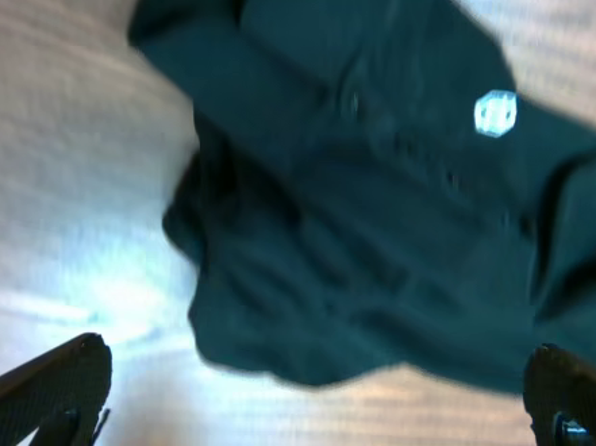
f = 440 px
Prompt: Is the pixel column number of the small white button at column 498, row 103 higher than that of the image's centre column?
Response: yes

Prompt: After spinning the image half a turn, is the black fabric at column 398, row 238 on the right-hand side?
Response: no

